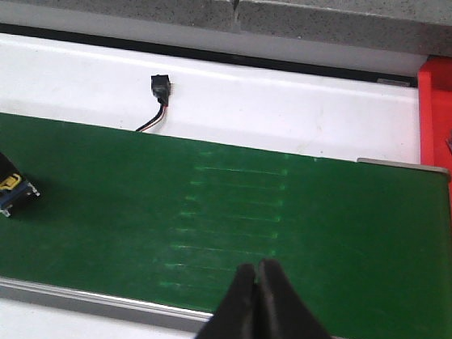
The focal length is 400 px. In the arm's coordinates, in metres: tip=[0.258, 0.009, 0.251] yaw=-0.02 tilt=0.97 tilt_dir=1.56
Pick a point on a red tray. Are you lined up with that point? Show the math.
Red tray: at (441, 81)
Spot straight below the gripper: below the picture
Gap right in the picture: about 0.203 m
Gap up in the picture: about 0.321 m
Picture right, in the arm's axes = (cos(yaw), sin(yaw)) = (cos(-0.02), sin(-0.02)) = (1.000, -0.020)
Picture up, in the arm's axes = (-sin(yaw), cos(yaw)) = (0.020, 1.000)
Move = gap right * picture right + gap up * picture up = 0.203 * (1.000, -0.020) + 0.321 * (0.020, 1.000) = (0.209, 0.317) m
New position = tip + move = (0.258, 0.009) + (0.209, 0.317) = (0.467, 0.326) m
Length of the move = sqrt(0.209^2 + 0.317^2) = 0.380 m
Lined up (within 0.02 m)? 0.380 >= 0.02, so no
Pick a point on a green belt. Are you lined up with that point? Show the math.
Green belt: at (323, 219)
Spot straight below the gripper: below the picture
Gap right in the picture: about 0.045 m
Gap up in the picture: about 0.118 m
Picture right, in the arm's axes = (cos(yaw), sin(yaw)) = (cos(-0.02), sin(-0.02)) = (1.000, -0.020)
Picture up, in the arm's axes = (-sin(yaw), cos(yaw)) = (0.020, 1.000)
Move = gap right * picture right + gap up * picture up = 0.045 * (1.000, -0.020) + 0.118 * (0.020, 1.000) = (0.047, 0.117) m
New position = tip + move = (0.258, 0.009) + (0.047, 0.117) = (0.305, 0.126) m
Length of the move = sqrt(0.047^2 + 0.117^2) = 0.126 m
Lined up (within 0.02 m)? 0.126 >= 0.02, so no
